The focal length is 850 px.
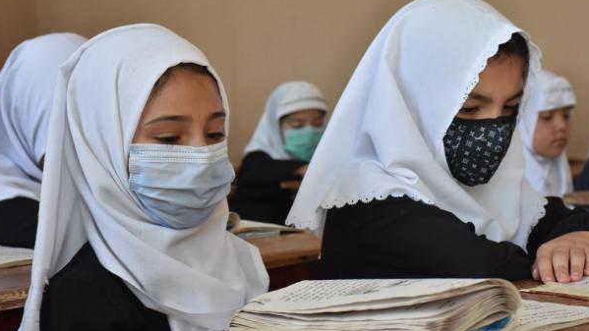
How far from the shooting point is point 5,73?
3.28 meters

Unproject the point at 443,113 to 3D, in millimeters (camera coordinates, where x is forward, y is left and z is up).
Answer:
(2032, -360, 125)

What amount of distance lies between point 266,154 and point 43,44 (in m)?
2.47

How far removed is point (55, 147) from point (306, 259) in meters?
0.90

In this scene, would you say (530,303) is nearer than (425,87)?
Yes

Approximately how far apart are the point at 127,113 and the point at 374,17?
13.3ft

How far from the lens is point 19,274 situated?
6.92 feet

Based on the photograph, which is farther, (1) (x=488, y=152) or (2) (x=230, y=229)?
(2) (x=230, y=229)

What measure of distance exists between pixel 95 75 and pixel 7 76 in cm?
146

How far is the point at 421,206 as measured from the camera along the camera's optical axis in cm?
192

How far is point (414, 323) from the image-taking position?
1027 millimetres

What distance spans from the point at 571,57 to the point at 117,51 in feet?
13.2

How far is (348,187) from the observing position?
2065 millimetres

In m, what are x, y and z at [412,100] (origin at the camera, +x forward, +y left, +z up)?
(2.10, -0.29, 0.16)

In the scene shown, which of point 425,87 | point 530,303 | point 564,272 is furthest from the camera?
point 425,87

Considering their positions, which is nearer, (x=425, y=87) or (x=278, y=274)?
(x=425, y=87)

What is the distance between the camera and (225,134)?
198 cm

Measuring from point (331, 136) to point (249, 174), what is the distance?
3276 mm

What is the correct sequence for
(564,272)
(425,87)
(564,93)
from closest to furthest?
(564,272)
(425,87)
(564,93)

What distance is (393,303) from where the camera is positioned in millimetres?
1050

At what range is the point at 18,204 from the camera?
2811 millimetres

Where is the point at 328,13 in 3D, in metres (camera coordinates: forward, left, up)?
(5.96, -0.24, 1.07)

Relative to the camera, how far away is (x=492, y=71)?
2035 millimetres
